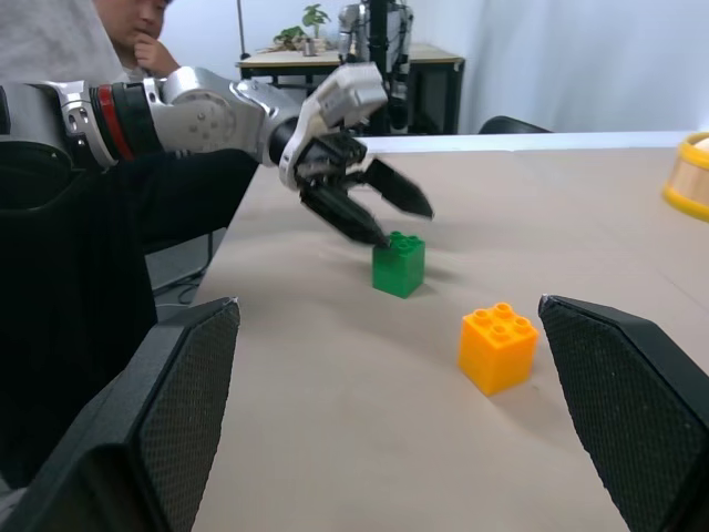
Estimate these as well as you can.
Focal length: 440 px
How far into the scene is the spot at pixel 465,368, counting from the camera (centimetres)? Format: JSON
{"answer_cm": 25.4}
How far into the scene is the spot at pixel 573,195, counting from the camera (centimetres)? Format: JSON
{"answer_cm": 50.9}
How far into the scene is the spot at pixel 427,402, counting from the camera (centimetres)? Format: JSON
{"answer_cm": 23.7}
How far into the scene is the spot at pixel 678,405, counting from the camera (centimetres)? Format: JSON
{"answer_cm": 6.1}
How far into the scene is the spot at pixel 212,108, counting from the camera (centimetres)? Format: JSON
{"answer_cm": 33.8}
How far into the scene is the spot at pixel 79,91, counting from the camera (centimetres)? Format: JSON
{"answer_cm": 31.6}
